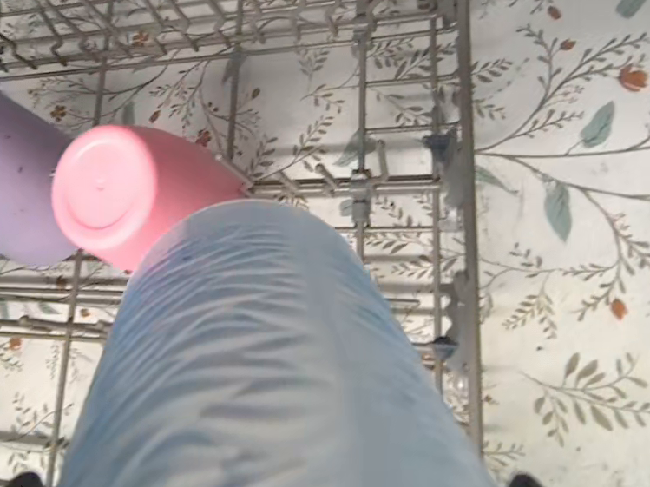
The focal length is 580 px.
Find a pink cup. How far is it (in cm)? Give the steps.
Location: (136, 177)
Endpoints: (63, 230), (195, 144)
Span in pixels = sqrt((195 - 63)**2 + (230 - 144)**2) = 158 px
Real span ~ 7.6 cm
Depth = focal length * real span / span in pixels = 580 * 7.6 / 158 = 27.9 cm
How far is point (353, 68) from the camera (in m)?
0.42
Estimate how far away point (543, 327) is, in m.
0.34
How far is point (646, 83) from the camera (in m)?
0.35
